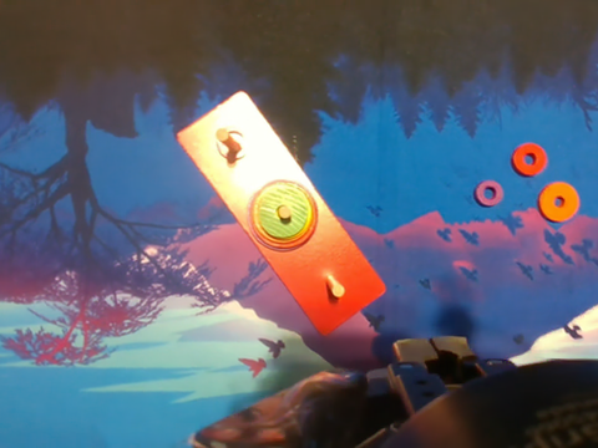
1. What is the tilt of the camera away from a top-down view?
1°.
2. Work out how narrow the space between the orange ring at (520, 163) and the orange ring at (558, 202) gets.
0.011 metres.
